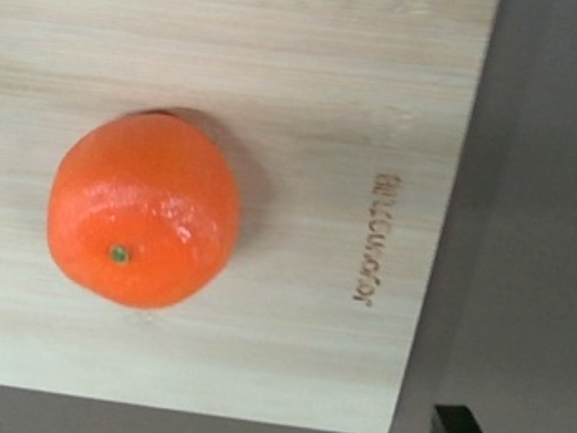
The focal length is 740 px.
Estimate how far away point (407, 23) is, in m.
0.27
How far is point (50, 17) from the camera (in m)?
0.28
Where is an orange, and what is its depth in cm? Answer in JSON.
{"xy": [144, 195], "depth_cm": 25.9}
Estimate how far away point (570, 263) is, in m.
0.33
